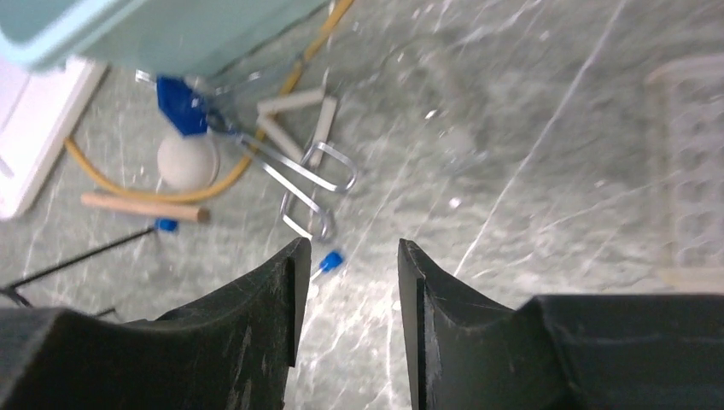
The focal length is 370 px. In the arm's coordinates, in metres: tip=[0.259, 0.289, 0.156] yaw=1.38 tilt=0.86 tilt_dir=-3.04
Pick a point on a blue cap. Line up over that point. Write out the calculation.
Blue cap: at (179, 102)
Spot straight below the gripper: (422, 217)
Offset right in the image ≈ -0.187 m
Offset up in the image ≈ 0.092 m
Image right, in the arm's axes = (cos(yaw), sin(yaw)) = (cos(1.38), sin(1.38)) = (0.190, 0.982)
Image up, in the arm's axes = (-sin(yaw), cos(yaw)) = (-0.982, 0.190)
Move = offset right × image right + offset up × image up = -0.187 × (0.190, 0.982) + 0.092 × (-0.982, 0.190) = (-0.126, -0.166) m
Target = tip + move = (0.259, 0.289) + (-0.126, -0.166) = (0.133, 0.123) m
Length of the move = √((-0.126)² + (-0.166)²) = 0.208 m
Lined up already (within 0.02 m)? 0.208 ≥ 0.02, so no
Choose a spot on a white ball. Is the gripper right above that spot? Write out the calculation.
White ball: at (187, 158)
Spot straight below the gripper: (422, 217)
Offset right in the image ≈ -0.214 m
Offset up in the image ≈ 0.049 m
Image right, in the arm's axes = (cos(yaw), sin(yaw)) = (cos(1.38), sin(1.38)) = (0.190, 0.982)
Image up, in the arm's axes = (-sin(yaw), cos(yaw)) = (-0.982, 0.190)
Move = offset right × image right + offset up × image up = -0.214 × (0.190, 0.982) + 0.049 × (-0.982, 0.190) = (-0.089, -0.201) m
Target = tip + move = (0.259, 0.289) + (-0.089, -0.201) = (0.170, 0.088) m
Length of the move = √((-0.089)² + (-0.201)²) = 0.220 m
Lined up (within 0.02 m)? 0.220 ≥ 0.02, so no
